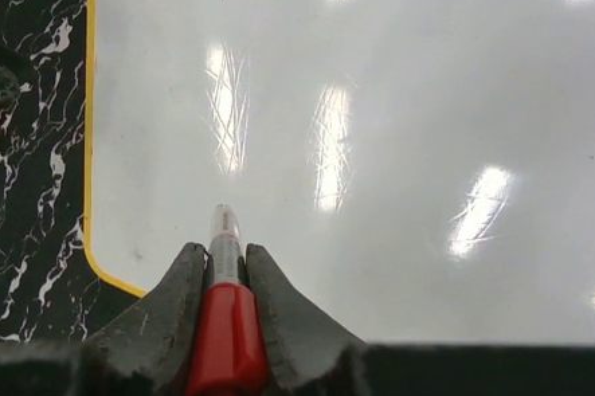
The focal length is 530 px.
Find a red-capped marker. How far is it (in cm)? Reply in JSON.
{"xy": [226, 359], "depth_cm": 8.0}
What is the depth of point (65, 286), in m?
0.448
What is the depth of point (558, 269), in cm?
24.9
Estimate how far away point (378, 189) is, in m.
0.282
